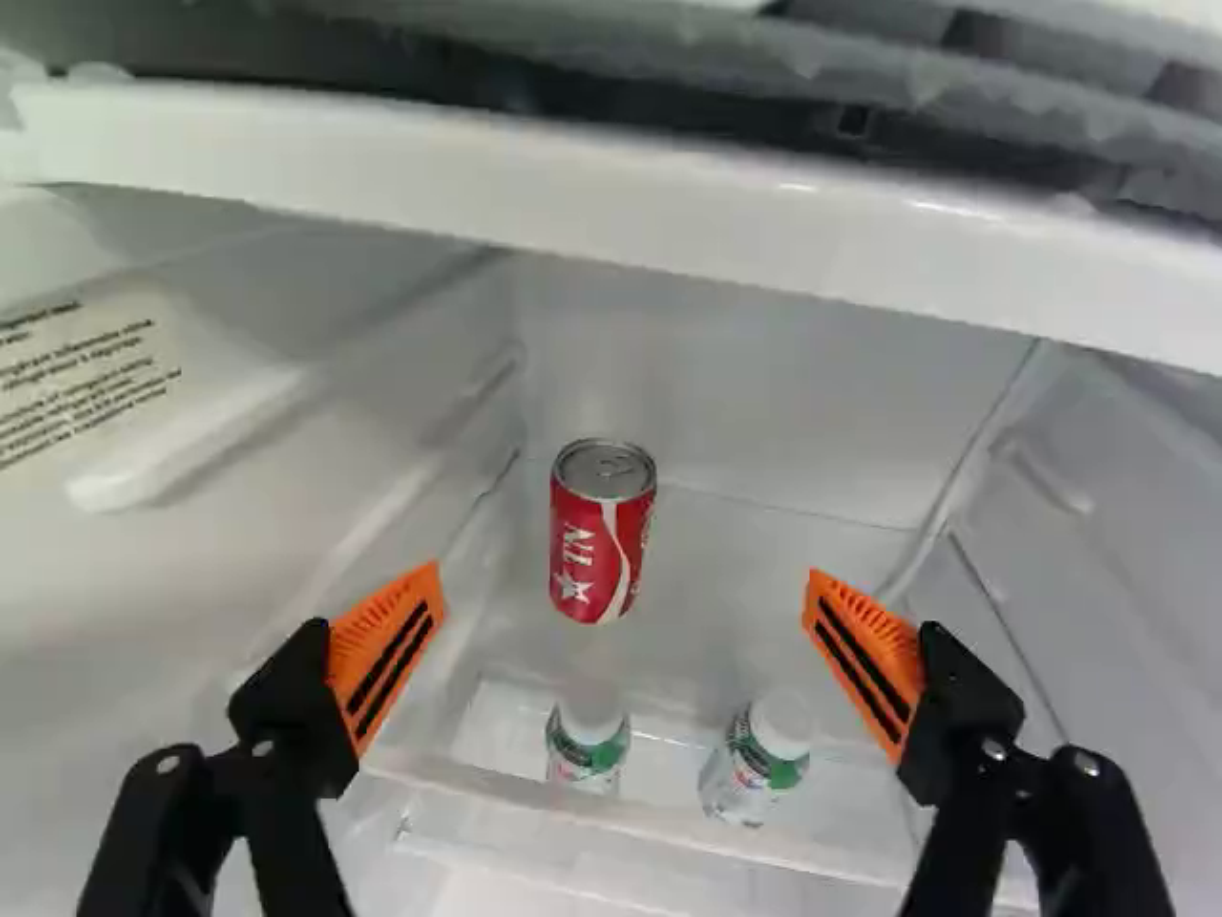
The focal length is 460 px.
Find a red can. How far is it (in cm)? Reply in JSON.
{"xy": [602, 535], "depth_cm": 24.1}
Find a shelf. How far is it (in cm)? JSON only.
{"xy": [745, 602], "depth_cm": 46.5}
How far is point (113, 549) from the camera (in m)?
0.11
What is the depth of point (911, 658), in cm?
12.9
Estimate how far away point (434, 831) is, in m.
0.32
